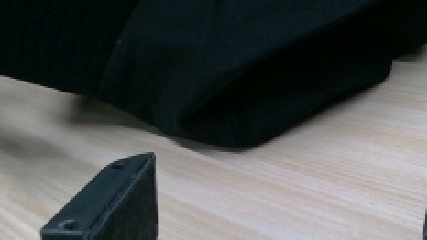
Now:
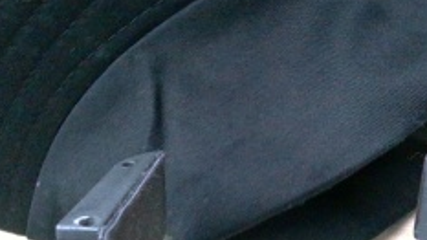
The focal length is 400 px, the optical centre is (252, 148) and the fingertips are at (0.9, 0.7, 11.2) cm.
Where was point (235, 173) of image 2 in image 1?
[273, 15]
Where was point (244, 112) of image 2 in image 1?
out of view
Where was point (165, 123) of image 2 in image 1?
out of view
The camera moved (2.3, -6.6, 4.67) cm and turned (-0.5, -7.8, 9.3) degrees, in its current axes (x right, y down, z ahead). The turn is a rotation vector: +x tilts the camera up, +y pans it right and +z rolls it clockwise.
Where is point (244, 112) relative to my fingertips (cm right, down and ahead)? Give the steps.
In image 1: out of view, so can't triangulate
Depth by eye: about 13.6 cm
Right of the camera = (x - centre x) * depth / focal length = (244 - 252) * 13.6 / 400 = -0.3 cm
Down from the camera = (y - centre y) * depth / focal length = (112 - 148) * 13.6 / 400 = -1.2 cm
From the fingertips = (right, down, depth) - fingertips = (-0.3, -1.2, 13.6) - (0.9, 0.7, 11.2) = (-1.2, -1.9, 2.4) cm
Between the fingers? no
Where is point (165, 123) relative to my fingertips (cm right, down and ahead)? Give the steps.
In image 1: out of view, so can't triangulate
Depth by eye: about 14.0 cm
Right of the camera = (x - centre x) * depth / focal length = (165 - 252) * 14.0 / 400 = -3.0 cm
Down from the camera = (y - centre y) * depth / focal length = (123 - 148) * 14.0 / 400 = -0.9 cm
From the fingertips = (right, down, depth) - fingertips = (-3.0, -0.9, 14.0) - (0.9, 0.7, 11.2) = (-3.9, -1.6, 2.8) cm
Between the fingers? no
